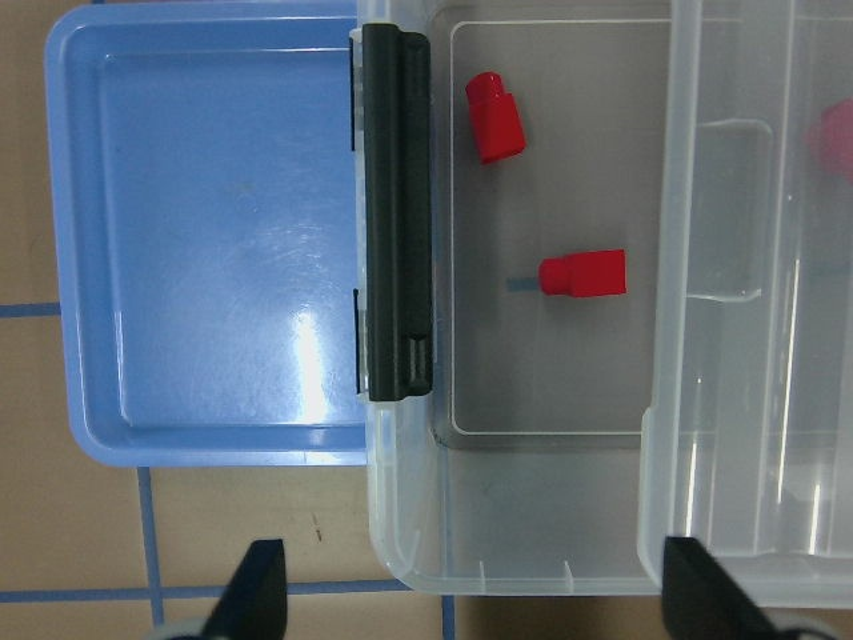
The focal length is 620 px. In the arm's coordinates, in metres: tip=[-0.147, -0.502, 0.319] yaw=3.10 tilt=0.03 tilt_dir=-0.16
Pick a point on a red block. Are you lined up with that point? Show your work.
Red block: pixel (591, 274)
Spot straight below the gripper: (456, 354)
Gap right in the picture ≈ 0.094 m
Gap up in the picture ≈ 0.062 m
Picture right, in the arm's axes = (cos(yaw), sin(yaw)) = (cos(3.10), sin(3.10)) = (-0.999, 0.042)
Picture up, in the arm's axes = (-sin(yaw), cos(yaw)) = (-0.042, -0.999)
Move = gap right · picture right + gap up · picture up = 0.094 · (-0.999, 0.042) + 0.062 · (-0.042, -0.999) = (-0.097, -0.058) m
New position = tip + move = (-0.147, -0.502) + (-0.097, -0.058) = (-0.244, -0.560) m
Length of the move = √((-0.097)² + (-0.058)²) = 0.113 m
Lined up (within 0.02 m)? 0.113 ≥ 0.02, so no
